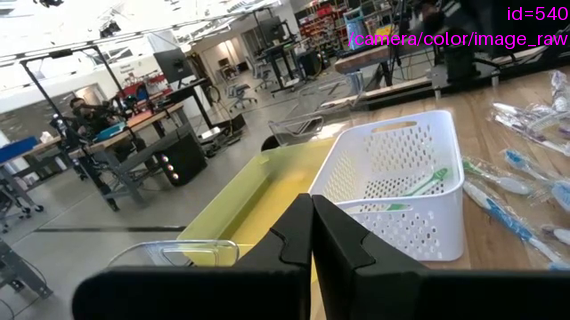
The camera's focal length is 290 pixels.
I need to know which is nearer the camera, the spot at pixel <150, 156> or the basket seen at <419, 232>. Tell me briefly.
The nearer one is the basket seen at <419, 232>.
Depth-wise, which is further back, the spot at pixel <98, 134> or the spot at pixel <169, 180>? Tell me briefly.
The spot at pixel <169, 180>, it's more distant.
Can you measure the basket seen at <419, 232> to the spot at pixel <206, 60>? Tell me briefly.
My estimate is 19ft.
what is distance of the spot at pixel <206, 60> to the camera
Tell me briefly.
It's about 18ft away.
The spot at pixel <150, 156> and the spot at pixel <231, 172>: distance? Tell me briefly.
It's about 3ft.
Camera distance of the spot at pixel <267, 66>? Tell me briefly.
Approximately 19ft.
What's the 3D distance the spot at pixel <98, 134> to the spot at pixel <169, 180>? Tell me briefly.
I get 3ft.
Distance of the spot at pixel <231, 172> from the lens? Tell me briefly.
The spot at pixel <231, 172> sits about 11ft away.
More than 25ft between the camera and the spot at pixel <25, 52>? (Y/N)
N
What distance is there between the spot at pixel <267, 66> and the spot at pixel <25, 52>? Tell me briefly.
I'd say 12ft.
